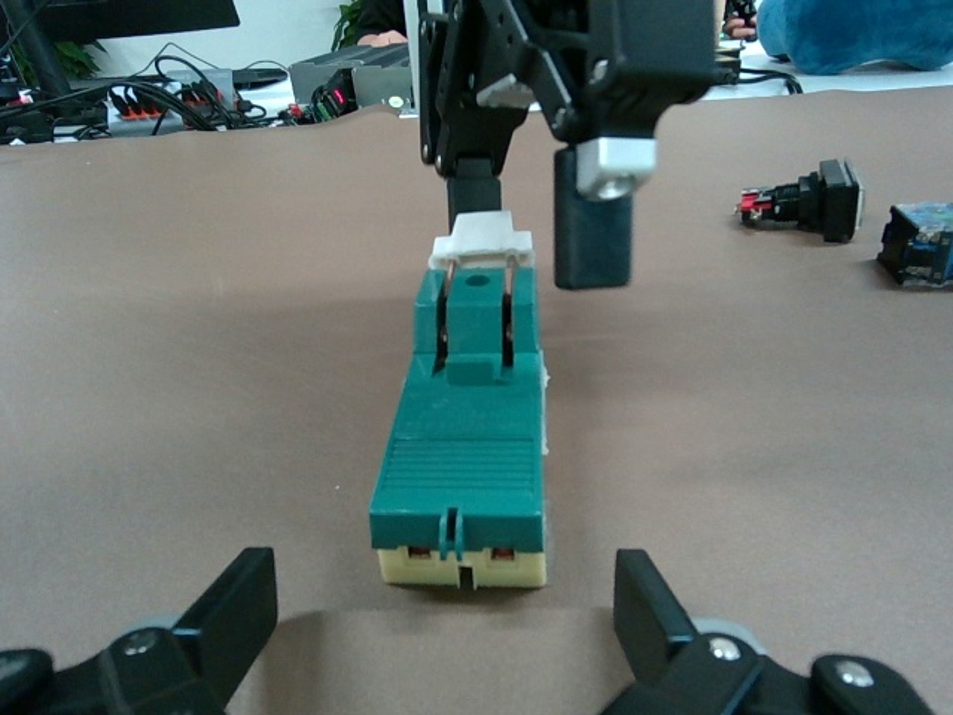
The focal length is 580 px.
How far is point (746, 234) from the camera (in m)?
0.338
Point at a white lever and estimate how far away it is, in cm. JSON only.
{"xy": [480, 242], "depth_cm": 21.4}
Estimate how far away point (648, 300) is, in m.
0.277
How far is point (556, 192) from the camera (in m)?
0.178
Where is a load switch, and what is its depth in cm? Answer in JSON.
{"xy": [463, 432], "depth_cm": 16.0}
